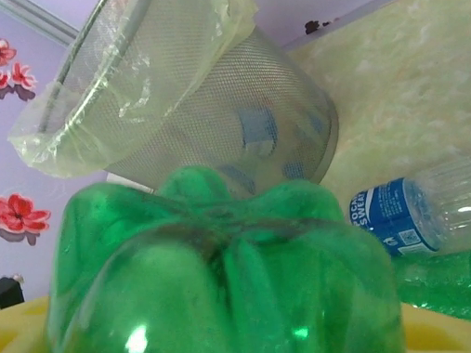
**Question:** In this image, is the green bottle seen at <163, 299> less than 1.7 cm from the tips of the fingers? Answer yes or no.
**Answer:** no

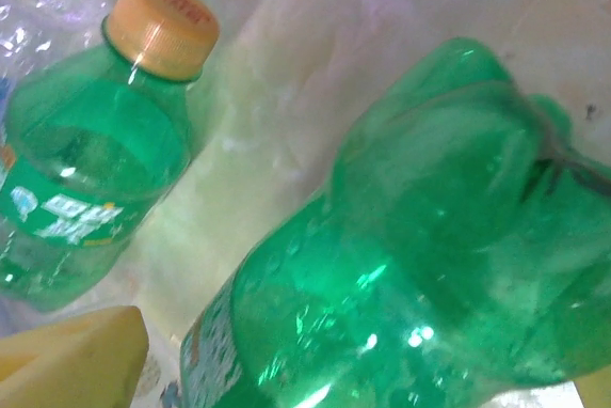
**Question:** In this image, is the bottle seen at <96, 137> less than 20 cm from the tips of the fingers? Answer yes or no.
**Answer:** yes

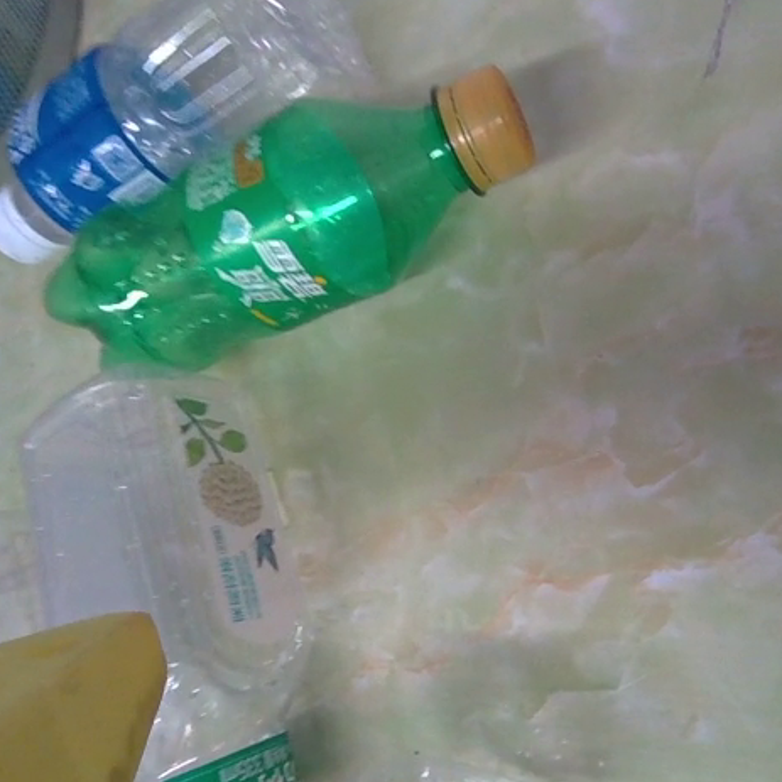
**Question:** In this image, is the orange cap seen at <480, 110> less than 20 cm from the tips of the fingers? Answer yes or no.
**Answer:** yes

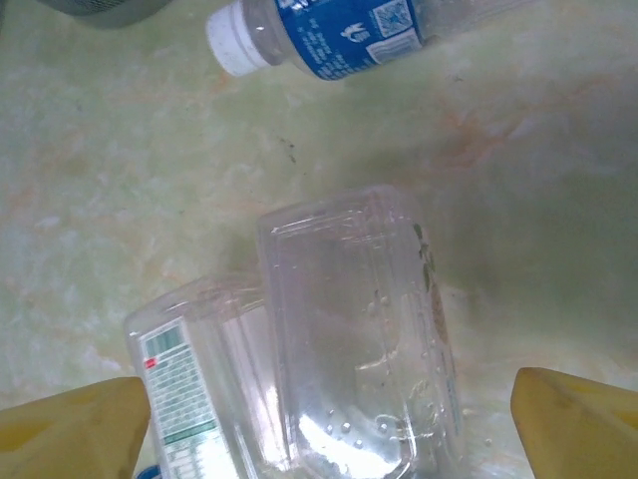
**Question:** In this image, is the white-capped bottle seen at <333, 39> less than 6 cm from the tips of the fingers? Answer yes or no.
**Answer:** no

